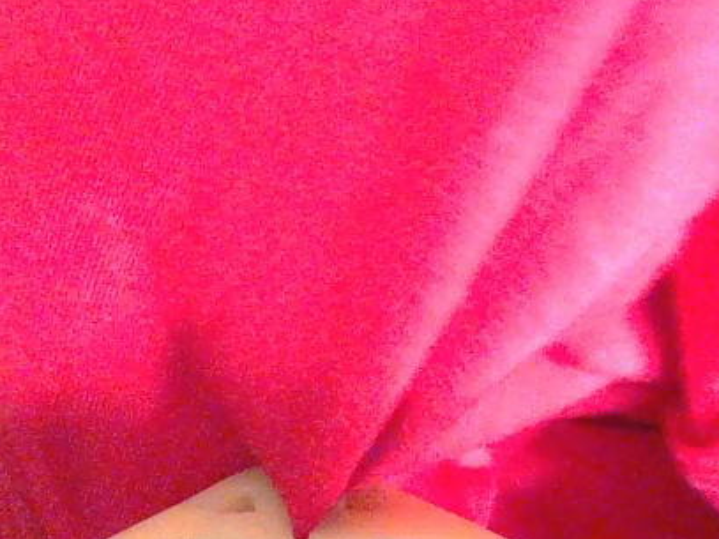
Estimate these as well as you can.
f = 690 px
So how far away from us is the point at (227, 260) in this picture, in cm? Answer: 7.8 cm
depth from camera for the point at (350, 218)
Answer in cm. Answer: 7.4 cm
Estimate the true distance between the point at (350, 218) and the point at (461, 91). Answer in cm. Answer: 1.7 cm
